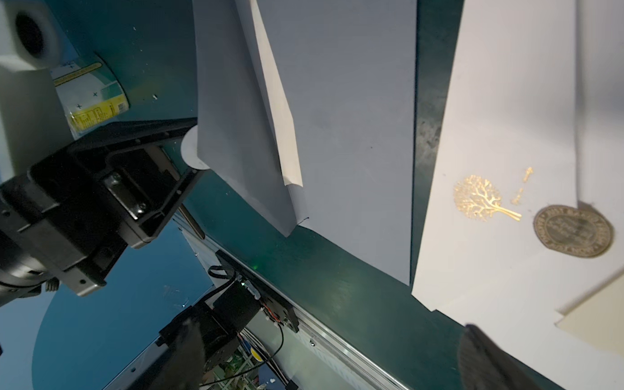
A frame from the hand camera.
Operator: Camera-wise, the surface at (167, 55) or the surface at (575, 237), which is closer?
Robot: The surface at (575, 237), it seems.
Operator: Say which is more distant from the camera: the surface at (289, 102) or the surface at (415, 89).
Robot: Farther: the surface at (289, 102)
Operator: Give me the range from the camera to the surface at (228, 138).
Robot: Looks like 0.194 metres.
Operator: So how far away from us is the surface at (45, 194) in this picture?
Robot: Close to 0.147 metres.
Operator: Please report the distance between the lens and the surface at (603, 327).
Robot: I'd estimate 0.133 metres.
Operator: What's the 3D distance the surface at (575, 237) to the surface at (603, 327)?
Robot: It's about 0.048 metres.
